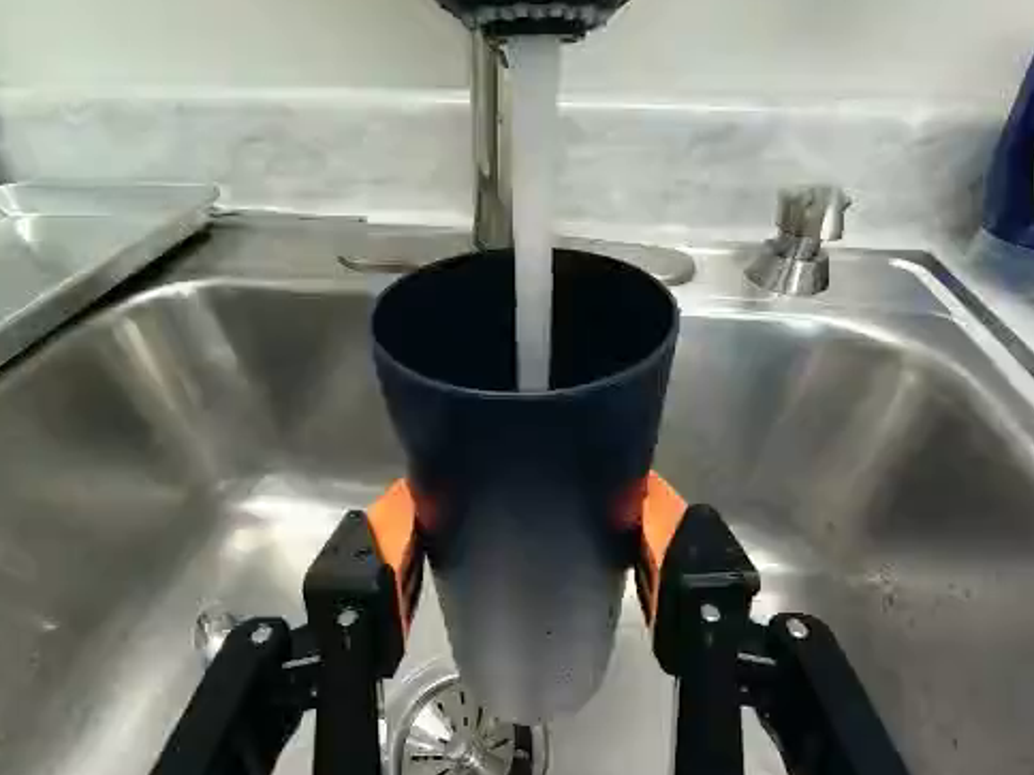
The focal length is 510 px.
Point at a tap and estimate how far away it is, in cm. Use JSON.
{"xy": [810, 216], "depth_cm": 30.9}
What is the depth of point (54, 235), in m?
0.413
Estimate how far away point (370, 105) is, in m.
0.396
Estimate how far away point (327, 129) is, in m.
0.408
